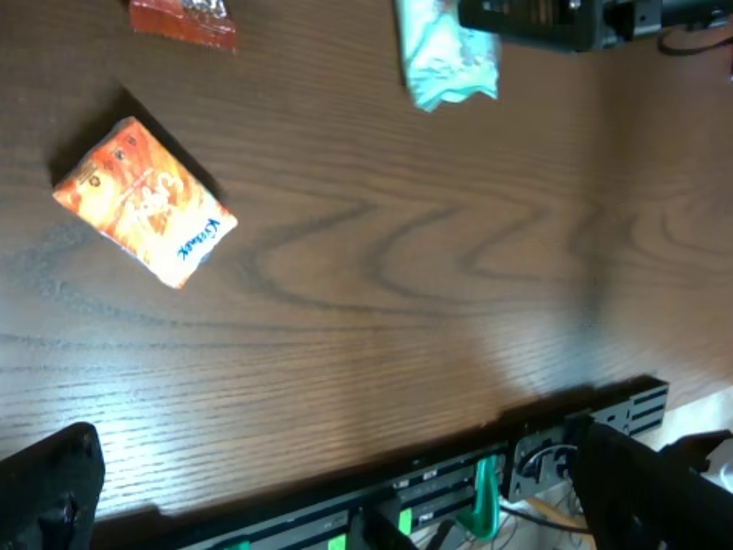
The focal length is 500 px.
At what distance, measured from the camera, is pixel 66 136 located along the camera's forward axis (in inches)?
9.21

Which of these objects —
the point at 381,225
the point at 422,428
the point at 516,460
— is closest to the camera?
the point at 381,225

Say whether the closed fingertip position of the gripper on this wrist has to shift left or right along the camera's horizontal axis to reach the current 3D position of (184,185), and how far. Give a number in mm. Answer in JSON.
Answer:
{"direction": "left", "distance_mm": 83}

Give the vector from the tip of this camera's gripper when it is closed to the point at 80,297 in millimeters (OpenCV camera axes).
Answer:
(-144, -22, 157)

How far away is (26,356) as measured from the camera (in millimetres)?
242

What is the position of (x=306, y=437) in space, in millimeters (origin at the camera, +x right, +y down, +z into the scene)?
(-44, 117, 355)

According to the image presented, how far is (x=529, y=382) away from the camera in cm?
49.9

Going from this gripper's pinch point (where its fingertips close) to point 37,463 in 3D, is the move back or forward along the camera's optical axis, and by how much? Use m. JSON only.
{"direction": "back", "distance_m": 0.021}

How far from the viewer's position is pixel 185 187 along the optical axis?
0.240 m

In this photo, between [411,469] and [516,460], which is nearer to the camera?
[411,469]

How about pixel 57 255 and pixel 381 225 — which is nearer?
pixel 57 255

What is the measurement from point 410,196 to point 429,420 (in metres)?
0.193

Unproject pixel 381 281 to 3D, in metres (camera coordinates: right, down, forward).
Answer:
(0.010, 0.005, 0.367)

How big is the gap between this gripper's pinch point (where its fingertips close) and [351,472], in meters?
0.315

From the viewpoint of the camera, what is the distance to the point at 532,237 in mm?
456

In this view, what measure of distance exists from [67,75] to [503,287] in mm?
359

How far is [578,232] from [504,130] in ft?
0.491

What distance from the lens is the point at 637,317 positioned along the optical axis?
23.60 inches

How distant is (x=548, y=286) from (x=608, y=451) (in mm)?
422

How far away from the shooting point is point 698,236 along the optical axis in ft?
2.123

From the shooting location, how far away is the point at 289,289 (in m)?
0.323

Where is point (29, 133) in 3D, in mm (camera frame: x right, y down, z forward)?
(-161, -67, 225)

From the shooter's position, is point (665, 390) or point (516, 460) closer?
point (516, 460)

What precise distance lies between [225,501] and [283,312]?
0.441ft

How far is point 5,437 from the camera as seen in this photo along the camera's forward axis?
24.4 centimetres

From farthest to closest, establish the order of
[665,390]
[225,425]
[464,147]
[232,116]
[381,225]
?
[665,390] > [464,147] > [381,225] > [225,425] > [232,116]

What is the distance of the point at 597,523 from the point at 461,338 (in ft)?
1.128
